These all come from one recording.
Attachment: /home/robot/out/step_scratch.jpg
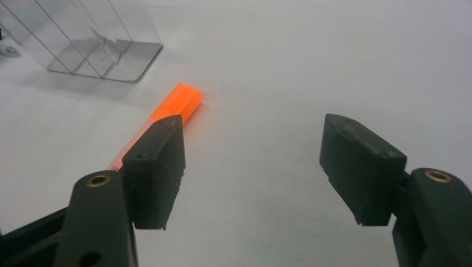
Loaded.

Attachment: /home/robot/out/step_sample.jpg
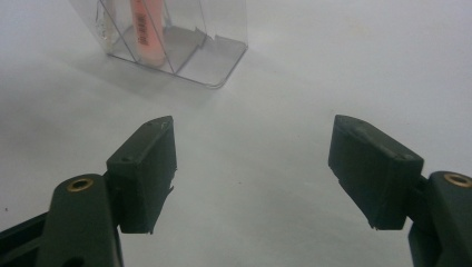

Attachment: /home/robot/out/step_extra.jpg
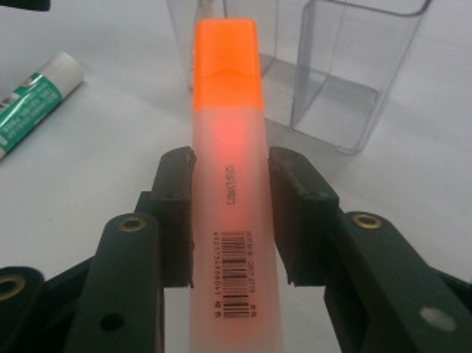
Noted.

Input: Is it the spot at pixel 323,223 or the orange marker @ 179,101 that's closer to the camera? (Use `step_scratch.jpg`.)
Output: the spot at pixel 323,223
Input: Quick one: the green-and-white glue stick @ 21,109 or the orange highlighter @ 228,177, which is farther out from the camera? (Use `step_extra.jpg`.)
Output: the green-and-white glue stick
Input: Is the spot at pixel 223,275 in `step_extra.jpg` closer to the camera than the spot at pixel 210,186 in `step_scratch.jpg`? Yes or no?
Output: yes
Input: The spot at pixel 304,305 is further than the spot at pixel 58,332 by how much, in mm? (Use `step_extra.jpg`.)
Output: around 92 mm
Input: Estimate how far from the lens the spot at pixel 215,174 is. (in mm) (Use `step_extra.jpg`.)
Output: around 88 mm
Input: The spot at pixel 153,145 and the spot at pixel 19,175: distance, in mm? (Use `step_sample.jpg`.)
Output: around 153 mm
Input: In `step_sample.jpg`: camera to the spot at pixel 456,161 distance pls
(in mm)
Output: around 145 mm
